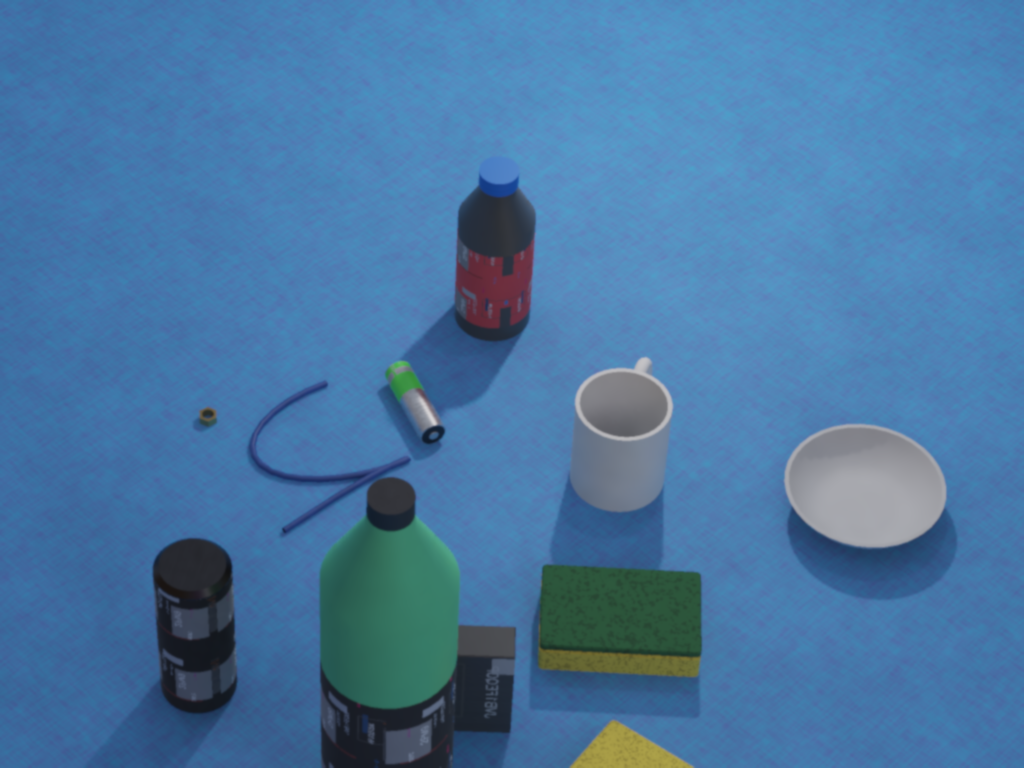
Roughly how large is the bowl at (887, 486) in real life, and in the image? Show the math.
Actual size ≈ 11.8 cm
Edge pixels: (785, 486), (945, 486)
Size in the image = 945 - 785 = 160 px
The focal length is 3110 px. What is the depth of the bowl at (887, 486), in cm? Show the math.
Distance from the camera = focal length × actual size / size in the image = 3110 × 11.8 / 160 = 229.4 cm
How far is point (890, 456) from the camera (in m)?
2.319
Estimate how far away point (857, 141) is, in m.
2.571
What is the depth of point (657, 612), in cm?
219.1
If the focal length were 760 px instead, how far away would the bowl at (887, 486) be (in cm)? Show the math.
Distance from the camera = focal length × actual size / size in the image = 760 × 11.8 / 160 = 56.0 cm
